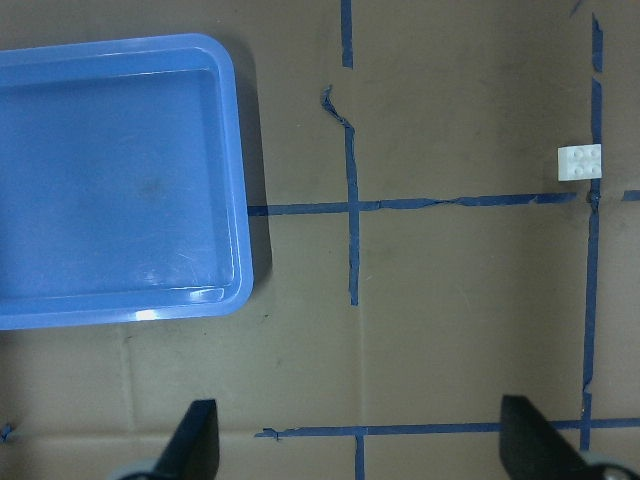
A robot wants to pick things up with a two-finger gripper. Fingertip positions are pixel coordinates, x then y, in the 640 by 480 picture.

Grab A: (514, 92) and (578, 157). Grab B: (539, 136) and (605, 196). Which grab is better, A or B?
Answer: B

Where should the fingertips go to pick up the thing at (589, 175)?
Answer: [[547, 165], [602, 160]]

